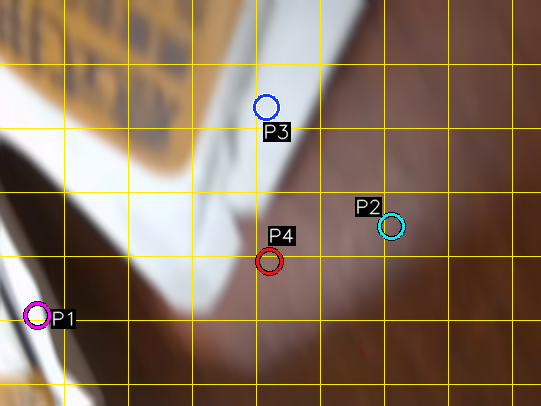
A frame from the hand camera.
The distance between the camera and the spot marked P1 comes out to 8.3 centimetres.
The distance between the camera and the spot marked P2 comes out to 5.4 centimetres.
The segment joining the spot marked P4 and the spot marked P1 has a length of 4.2 centimetres.
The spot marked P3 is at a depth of 5.3 centimetres.
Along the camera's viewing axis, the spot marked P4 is 6.5 centimetres out.
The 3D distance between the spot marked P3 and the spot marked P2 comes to 1.5 centimetres.
